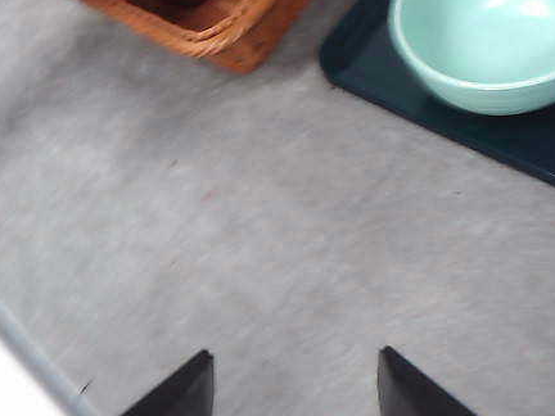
<question>which direction should the robot hand go, and how much, to face the teal bowl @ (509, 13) straight on
A. left: 133mm, up: 67mm B. left: 133mm, down: 67mm C. right: 133mm, down: 67mm D. right: 133mm, up: 67mm</question>
<answer>D.</answer>
